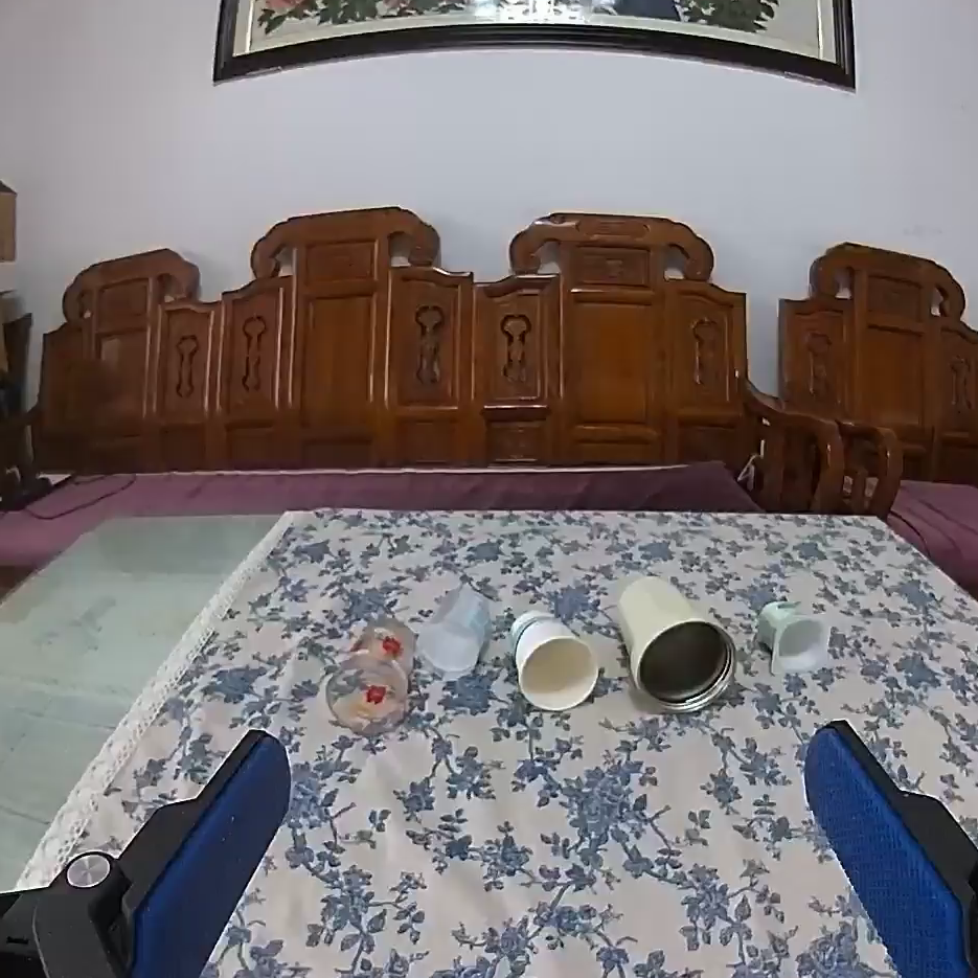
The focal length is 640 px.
Prompt: After a horizontal flip of the picture, would the small pale green cup at (792, 638) sit further to the left or right than the cream paper cup at (553, 662)?
Response: Left

Prompt: In a list sorted by increasing x-coordinate, would an object exactly at the image centre come before or after the cream metal tumbler?
Response: Before

Prompt: If you stood opposite the camera facing the lens, which side is the small pale green cup at (792, 638) on, right or left?
Response: Left

